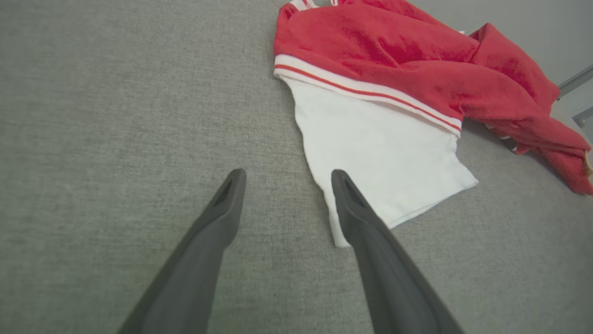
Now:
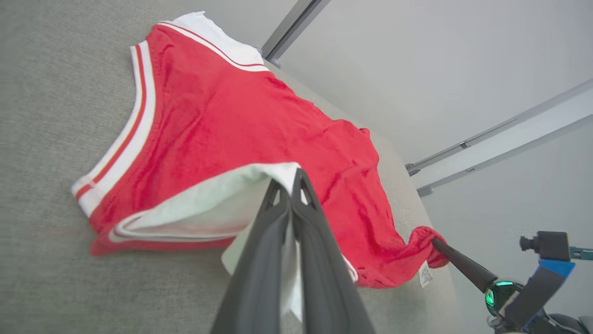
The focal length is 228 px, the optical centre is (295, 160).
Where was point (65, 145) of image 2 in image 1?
[133, 85]
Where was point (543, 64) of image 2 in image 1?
out of view
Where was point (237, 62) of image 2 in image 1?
out of view
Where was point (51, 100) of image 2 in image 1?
[114, 45]
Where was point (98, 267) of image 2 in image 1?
[187, 213]
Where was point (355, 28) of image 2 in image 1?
out of view
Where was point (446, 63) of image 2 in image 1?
out of view
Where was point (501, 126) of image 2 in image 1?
out of view
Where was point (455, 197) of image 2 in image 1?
out of view
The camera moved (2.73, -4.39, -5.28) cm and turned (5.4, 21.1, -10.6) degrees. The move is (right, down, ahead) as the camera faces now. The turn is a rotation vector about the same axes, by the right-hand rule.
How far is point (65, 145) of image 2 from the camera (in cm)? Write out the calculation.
Match in image 1: (133, 85)
Lens distortion: too large to triangulate
Depth by eye ≈ 14.5 cm
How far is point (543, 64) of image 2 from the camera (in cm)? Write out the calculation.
Match in image 1: out of view, so can't triangulate
Depth by eye ≈ 77.3 cm
